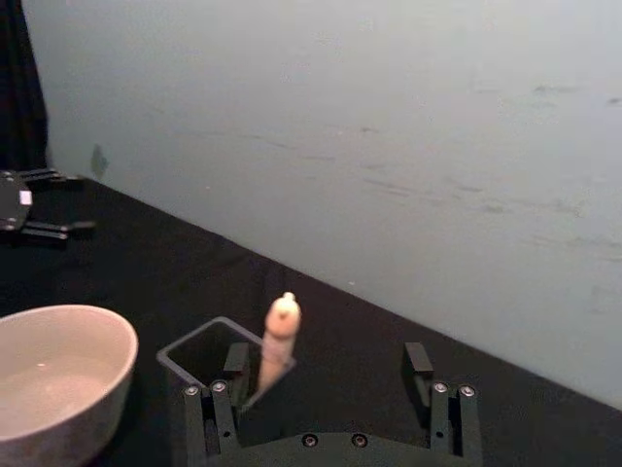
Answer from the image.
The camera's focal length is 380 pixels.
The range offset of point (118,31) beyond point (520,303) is 246mm.
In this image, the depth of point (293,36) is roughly 470mm.
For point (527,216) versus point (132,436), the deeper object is point (527,216).
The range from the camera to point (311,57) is 465mm.
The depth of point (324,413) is 343mm.
